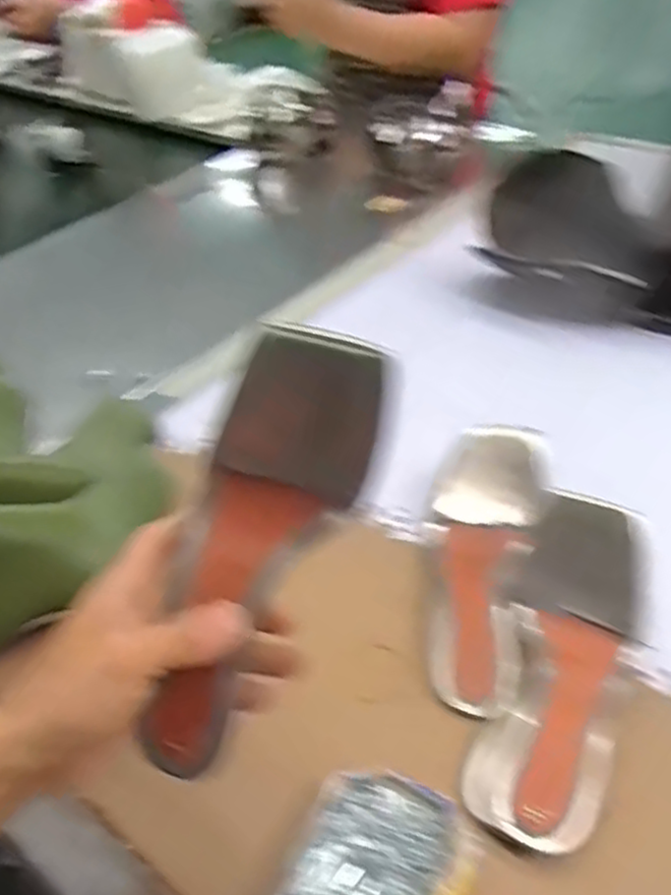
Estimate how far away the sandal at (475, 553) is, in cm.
49.5
